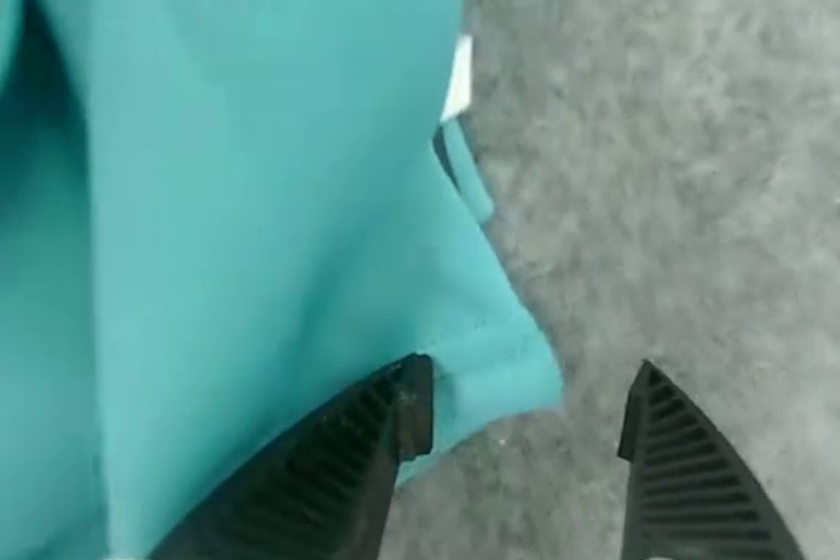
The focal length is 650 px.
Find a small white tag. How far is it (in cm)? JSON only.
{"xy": [457, 102], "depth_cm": 11.4}
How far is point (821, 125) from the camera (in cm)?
12.7
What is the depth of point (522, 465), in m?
0.131
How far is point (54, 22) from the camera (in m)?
0.098
